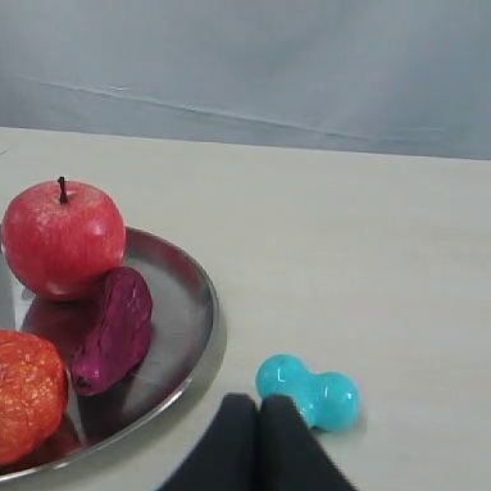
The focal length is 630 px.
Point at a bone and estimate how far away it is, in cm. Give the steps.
Pixel: (309, 391)
Opposite edges: (257, 375), (359, 413)
Span in pixels = √((359 - 257)² + (413 - 375)²) = 109 px
True span ≈ 6.0 cm
Distance = focal length × true span / span in pixels = 630 × 6.0 / 109 = 34.7 cm
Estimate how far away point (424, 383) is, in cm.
37.9
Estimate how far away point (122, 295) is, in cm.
39.1
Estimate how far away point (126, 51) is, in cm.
89.5
